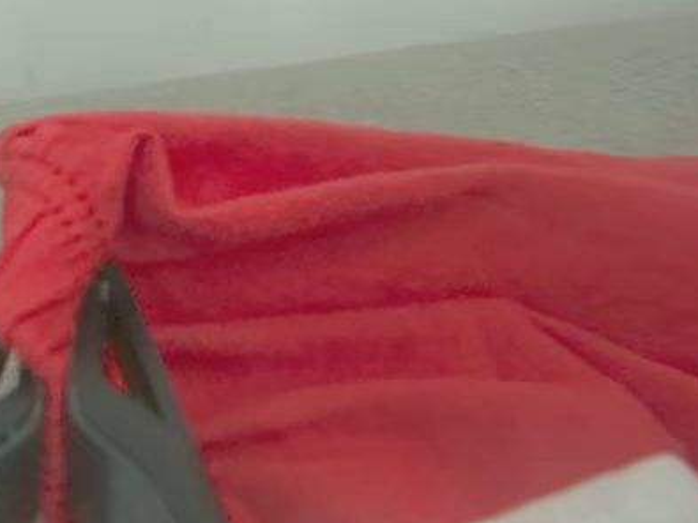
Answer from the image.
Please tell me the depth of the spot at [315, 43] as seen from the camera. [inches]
I'd estimate 22.7 in.
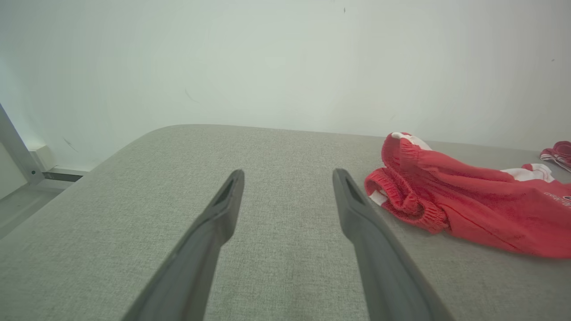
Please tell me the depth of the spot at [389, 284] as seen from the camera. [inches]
I'd estimate 2.5 in.
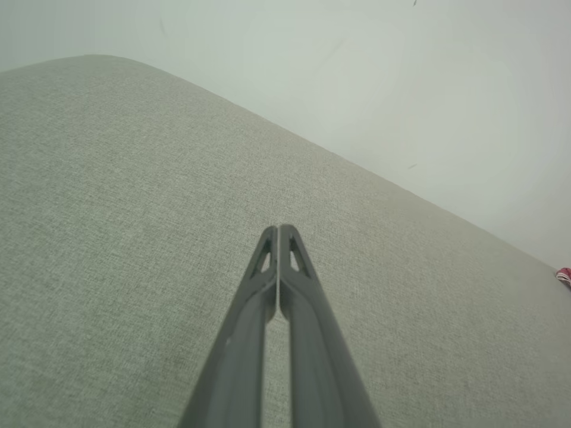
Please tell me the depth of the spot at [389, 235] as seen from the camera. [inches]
I'd estimate 12.8 in.
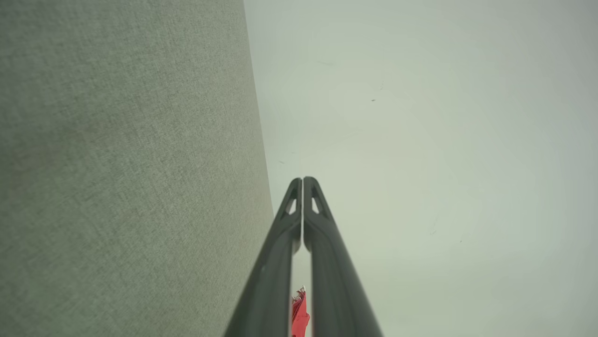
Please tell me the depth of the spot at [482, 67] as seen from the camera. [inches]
I'd estimate 16.7 in.
